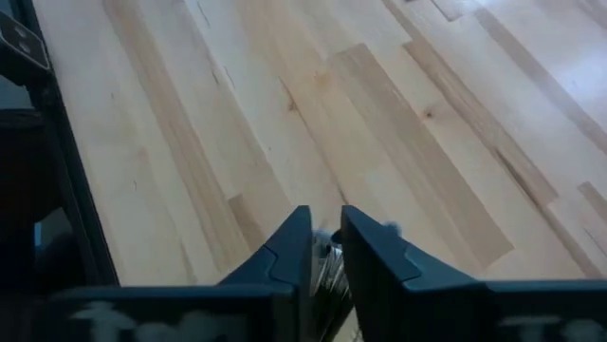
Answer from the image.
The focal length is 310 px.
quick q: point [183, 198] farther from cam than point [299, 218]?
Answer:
yes
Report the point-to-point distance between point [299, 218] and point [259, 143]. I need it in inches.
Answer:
7.0 inches
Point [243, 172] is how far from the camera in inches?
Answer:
10.1 inches
